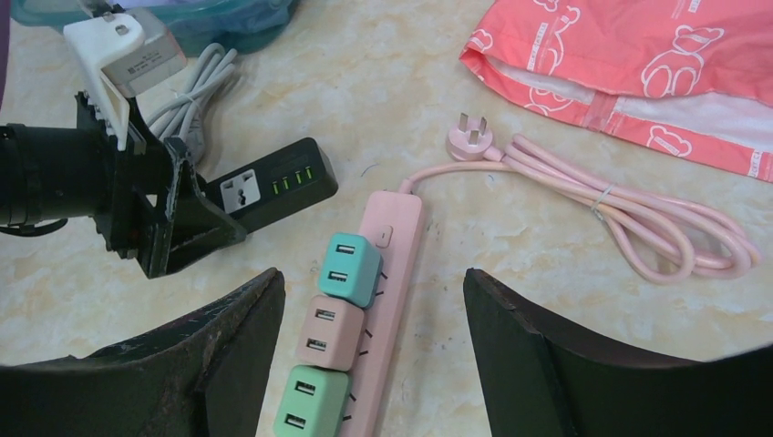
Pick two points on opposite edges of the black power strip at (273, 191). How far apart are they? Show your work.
True size ≈ 5.6 cm
Opposite edges: (259, 159), (285, 217)
Size in pixels = √((285 - 259)² + (217 - 159)²) = 64 px
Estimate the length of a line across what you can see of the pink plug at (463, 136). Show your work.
True size ≈ 3.7 cm
Opposite edges: (448, 136), (493, 137)
Size in pixels = √((493 - 448)² + (137 - 136)²) = 45 px
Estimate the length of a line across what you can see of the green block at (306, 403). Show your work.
True size ≈ 3.8 cm
Opposite edges: (282, 397), (343, 413)
Size in pixels = √((343 - 282)² + (413 - 397)²) = 63 px
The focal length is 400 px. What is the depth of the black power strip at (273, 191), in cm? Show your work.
Depth = focal length × true size / size in pixels = 400 × 5.6 / 64 = 35.0 cm
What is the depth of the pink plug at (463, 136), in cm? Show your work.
Depth = focal length × true size / size in pixels = 400 × 3.7 / 45 = 32.9 cm
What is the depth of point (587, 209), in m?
0.300
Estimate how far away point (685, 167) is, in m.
0.295
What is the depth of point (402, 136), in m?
0.363
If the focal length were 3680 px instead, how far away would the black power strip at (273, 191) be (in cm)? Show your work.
Depth = focal length × true size / size in pixels = 3680 × 5.6 / 64 = 322.0 cm
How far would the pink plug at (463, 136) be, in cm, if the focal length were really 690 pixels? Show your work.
Depth = focal length × true size / size in pixels = 690 × 3.7 / 45 = 56.7 cm
